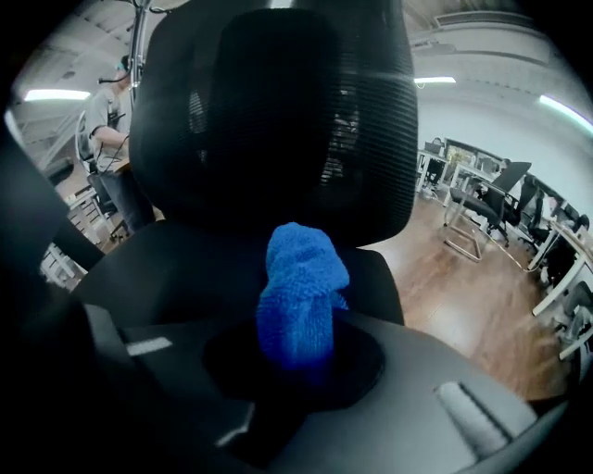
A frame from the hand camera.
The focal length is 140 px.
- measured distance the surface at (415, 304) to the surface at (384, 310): 31.0 inches
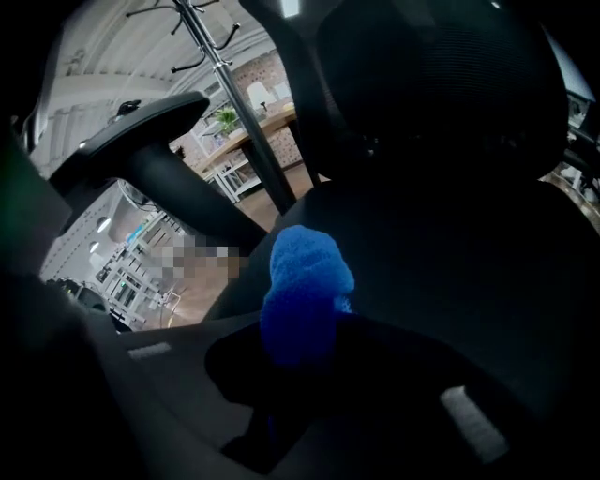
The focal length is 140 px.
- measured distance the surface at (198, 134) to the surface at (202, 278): 109.2 inches
